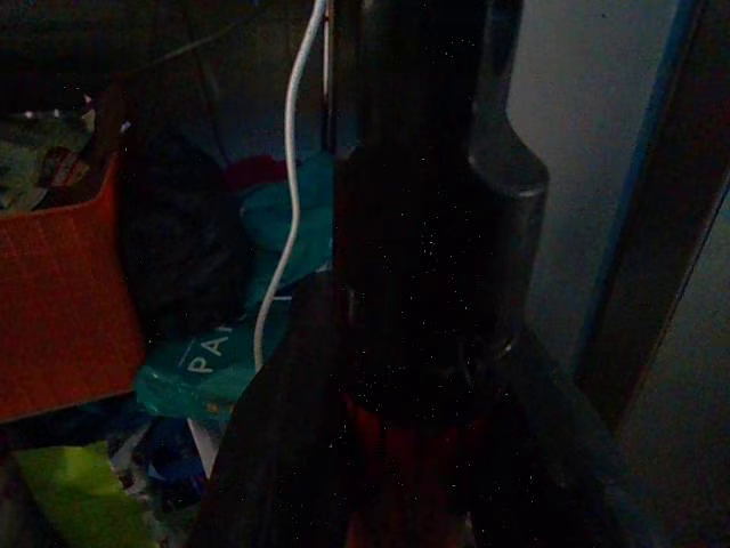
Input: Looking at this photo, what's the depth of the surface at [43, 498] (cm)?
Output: approx. 51.8 cm
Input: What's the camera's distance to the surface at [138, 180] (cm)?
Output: approx. 43.4 cm
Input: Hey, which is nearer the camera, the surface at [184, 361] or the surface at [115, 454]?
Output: the surface at [184, 361]
